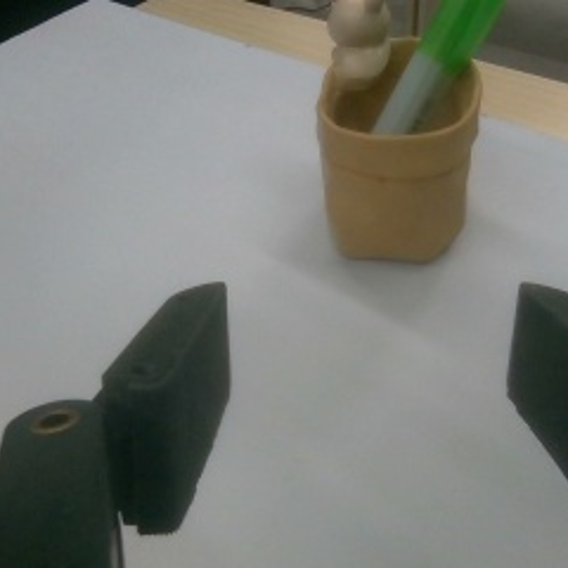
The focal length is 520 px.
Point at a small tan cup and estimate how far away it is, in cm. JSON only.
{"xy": [398, 178], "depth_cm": 20.3}
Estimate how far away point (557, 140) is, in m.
0.305
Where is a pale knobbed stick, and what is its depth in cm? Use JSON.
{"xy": [358, 41], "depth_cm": 21.4}
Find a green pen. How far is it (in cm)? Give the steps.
Position in the image: (441, 60)
Edge pixels: (415, 52), (454, 75)
Size in pixels = sqrt((454 - 415)**2 + (75 - 52)**2) = 45 px
Real size ~ 1.8 cm
Distance = focal length * real size / size in pixels = 520 * 1.8 / 45 = 20.8 cm
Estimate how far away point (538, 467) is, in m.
0.191
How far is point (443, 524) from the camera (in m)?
0.181
